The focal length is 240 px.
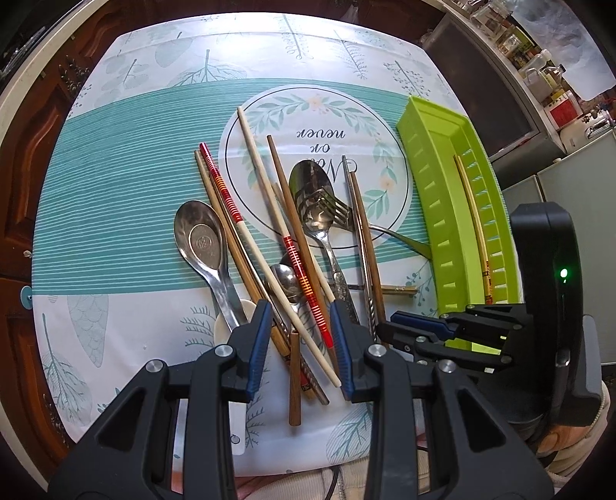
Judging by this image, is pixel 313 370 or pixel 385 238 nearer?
pixel 313 370

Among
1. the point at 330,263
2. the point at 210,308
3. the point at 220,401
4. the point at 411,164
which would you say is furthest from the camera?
the point at 411,164

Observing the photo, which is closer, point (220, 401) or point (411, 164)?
point (220, 401)

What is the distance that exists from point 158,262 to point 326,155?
18.2 cm

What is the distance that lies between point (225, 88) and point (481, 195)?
0.340 meters

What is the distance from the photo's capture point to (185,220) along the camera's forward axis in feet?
0.561

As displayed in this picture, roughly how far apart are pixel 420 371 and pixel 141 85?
367 millimetres

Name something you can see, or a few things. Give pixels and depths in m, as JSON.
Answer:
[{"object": "large spoon", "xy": [200, 239], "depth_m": 0.174}, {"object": "leaf-print tablecloth", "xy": [116, 192], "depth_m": 0.169}]

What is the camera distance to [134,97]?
19.3 centimetres

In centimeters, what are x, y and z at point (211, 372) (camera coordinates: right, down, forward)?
(-3.1, 4.4, 6.8)

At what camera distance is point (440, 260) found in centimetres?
20.7

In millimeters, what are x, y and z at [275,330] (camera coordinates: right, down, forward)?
(-20, 67, 170)

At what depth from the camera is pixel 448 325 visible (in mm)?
140

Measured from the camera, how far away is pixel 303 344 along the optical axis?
0.178 meters

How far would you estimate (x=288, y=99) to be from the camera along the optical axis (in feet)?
0.755

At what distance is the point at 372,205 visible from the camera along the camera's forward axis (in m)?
0.220

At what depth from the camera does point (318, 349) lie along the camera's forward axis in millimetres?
179

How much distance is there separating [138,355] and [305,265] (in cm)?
16.1
